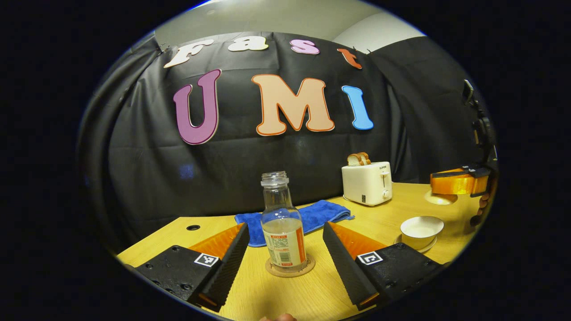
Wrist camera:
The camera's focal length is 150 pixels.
### nearer the camera? the surface at (408, 170) or the surface at (403, 187)
surface at (403, 187)

### Of the surface at (323, 104) and the surface at (356, 195), which has the smaller depth?
surface at (356, 195)

### distance camera the surface at (231, 218)
In cm, please. Just the number.
49.3

### How long would a straight line from the surface at (204, 99) to the surface at (408, 170) be? In cm, please. Just the number.
116.5

### 90 cm — is the surface at (204, 99) closer than that to the camera?
yes

### The surface at (267, 73) — depth? In cm, please. Just the number.
52.8

